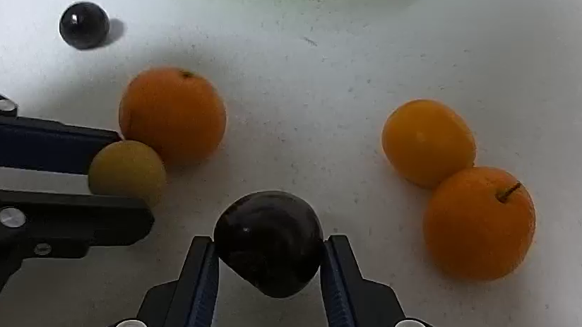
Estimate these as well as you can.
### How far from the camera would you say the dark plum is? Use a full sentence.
From where the picture was taken, the dark plum is about 4.2 in away.

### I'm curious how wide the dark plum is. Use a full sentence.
The physical width of the dark plum comes out to 1.1 in.

